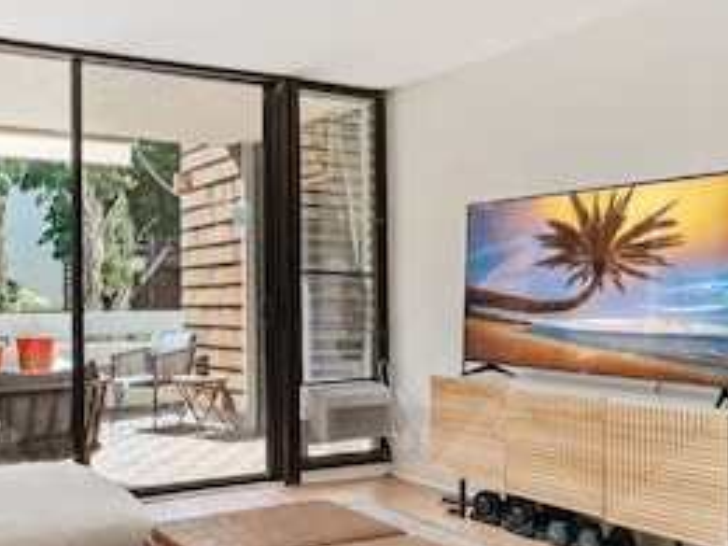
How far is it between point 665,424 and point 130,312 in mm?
3277

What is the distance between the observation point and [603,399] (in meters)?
3.70

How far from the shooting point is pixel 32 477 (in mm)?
2871

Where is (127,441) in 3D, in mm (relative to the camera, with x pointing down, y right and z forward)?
(1203, -1696, 5324)

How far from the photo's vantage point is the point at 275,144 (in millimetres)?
4906

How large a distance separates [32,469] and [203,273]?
265cm

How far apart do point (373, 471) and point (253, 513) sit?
276 centimetres

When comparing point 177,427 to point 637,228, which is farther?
point 177,427

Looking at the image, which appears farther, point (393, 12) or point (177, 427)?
point (177, 427)

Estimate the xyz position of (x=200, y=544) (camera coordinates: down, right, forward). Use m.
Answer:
(0.78, -0.47, 2.16)

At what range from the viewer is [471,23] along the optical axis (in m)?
4.12

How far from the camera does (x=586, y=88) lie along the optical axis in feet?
14.0

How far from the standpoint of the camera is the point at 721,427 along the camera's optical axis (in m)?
3.25

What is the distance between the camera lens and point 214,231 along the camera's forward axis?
5416 mm

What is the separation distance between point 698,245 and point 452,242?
5.04 ft

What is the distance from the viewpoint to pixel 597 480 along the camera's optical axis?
12.0 ft

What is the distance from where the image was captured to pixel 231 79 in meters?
4.70

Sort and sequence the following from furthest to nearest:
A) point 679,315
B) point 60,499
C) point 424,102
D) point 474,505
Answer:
1. point 424,102
2. point 474,505
3. point 679,315
4. point 60,499

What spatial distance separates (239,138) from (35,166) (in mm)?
1416

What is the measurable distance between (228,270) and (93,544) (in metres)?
3.02

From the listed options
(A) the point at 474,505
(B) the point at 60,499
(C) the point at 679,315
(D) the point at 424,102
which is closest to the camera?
(B) the point at 60,499

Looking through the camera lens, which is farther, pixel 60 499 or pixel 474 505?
pixel 474 505

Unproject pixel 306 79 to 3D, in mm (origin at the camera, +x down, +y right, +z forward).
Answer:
(-1193, -399, 4955)
